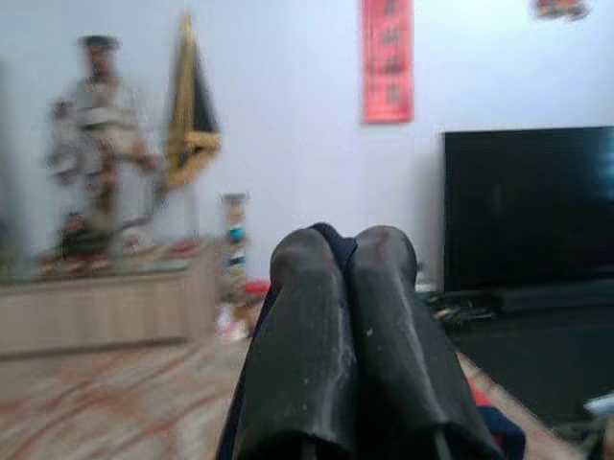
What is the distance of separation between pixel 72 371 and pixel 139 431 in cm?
30.9

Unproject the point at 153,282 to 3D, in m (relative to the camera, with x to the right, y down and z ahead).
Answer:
(-0.351, 0.124, 0.871)

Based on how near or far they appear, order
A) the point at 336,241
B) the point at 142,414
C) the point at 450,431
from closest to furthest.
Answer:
the point at 450,431, the point at 336,241, the point at 142,414

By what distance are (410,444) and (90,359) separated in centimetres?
89.2

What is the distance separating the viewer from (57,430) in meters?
0.572

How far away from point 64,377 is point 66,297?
18.5 centimetres

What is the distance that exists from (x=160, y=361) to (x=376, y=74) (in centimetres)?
114.3

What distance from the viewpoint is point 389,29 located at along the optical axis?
1.329 meters

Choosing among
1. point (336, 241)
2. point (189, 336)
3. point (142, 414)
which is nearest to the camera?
point (336, 241)

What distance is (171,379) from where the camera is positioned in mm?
721

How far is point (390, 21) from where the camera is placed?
132.5 cm

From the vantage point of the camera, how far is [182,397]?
64.8 cm

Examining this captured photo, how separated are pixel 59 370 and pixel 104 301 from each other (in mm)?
164

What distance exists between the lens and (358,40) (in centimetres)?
132.7

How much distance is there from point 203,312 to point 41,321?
1.181 ft

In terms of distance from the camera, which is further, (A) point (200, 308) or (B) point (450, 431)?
(A) point (200, 308)

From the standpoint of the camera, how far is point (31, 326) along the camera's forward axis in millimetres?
860

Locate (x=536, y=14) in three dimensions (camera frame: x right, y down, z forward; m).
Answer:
(0.831, -0.770, 1.369)

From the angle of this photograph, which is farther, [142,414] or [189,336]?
[189,336]

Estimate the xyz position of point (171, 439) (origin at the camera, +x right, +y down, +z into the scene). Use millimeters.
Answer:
(-191, 298, 532)

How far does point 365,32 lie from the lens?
52.10 inches

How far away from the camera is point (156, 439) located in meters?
0.534

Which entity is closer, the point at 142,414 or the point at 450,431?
the point at 450,431
